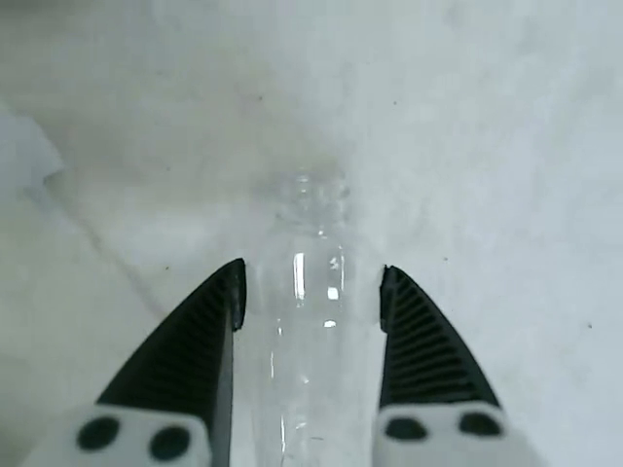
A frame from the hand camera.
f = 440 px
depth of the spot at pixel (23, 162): 142 millimeters
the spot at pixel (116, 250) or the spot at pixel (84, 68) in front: the spot at pixel (84, 68)
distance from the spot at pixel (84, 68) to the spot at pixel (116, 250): 59 millimeters
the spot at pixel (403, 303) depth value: 120 millimeters
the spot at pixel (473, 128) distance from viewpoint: 135 millimeters
